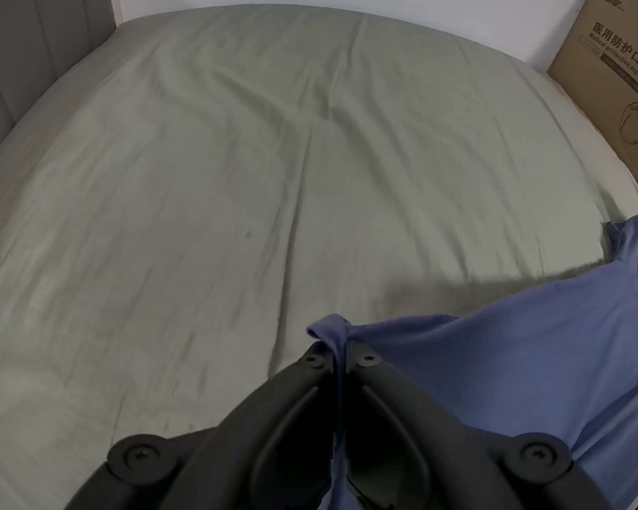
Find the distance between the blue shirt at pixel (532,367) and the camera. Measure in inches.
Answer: I'd say 7.5 in.
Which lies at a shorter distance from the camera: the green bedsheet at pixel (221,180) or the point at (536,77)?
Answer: The green bedsheet at pixel (221,180), by the look of it.
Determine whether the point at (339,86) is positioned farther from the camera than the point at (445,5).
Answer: No.
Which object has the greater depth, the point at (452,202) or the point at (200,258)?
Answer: The point at (452,202), it's more distant.
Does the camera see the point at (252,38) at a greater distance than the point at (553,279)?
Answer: Yes.
